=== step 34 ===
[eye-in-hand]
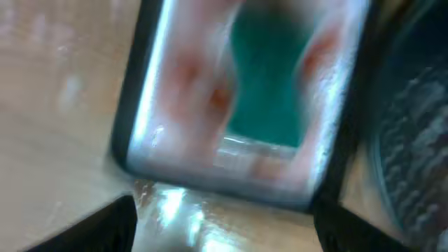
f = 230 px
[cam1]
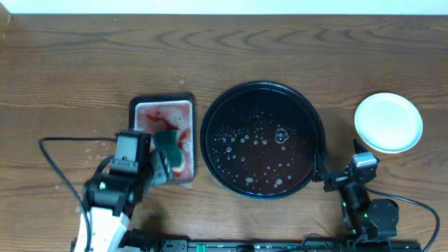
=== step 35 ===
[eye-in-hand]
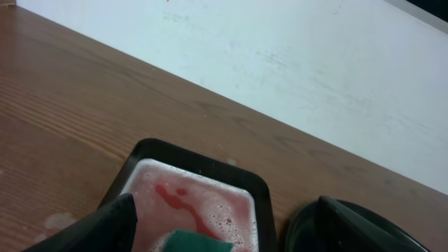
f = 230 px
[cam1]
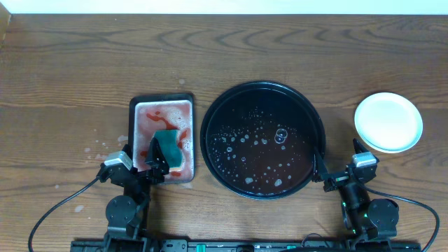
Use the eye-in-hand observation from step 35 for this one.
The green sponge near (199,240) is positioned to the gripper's left.
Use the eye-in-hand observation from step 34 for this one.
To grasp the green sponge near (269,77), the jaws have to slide right.
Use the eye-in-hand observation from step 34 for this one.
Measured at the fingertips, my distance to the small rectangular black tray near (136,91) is 14 cm.
